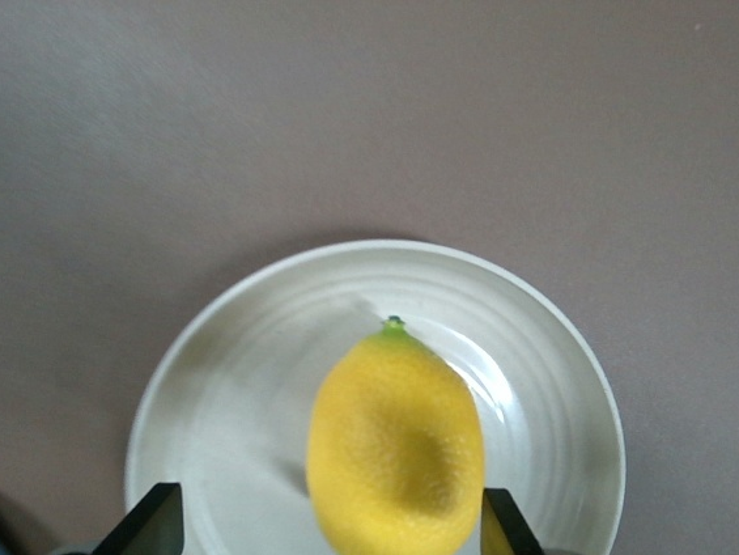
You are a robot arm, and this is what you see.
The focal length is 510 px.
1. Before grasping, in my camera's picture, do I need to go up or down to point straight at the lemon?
Up
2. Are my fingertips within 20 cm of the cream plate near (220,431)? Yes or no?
Yes
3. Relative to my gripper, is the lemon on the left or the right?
Right
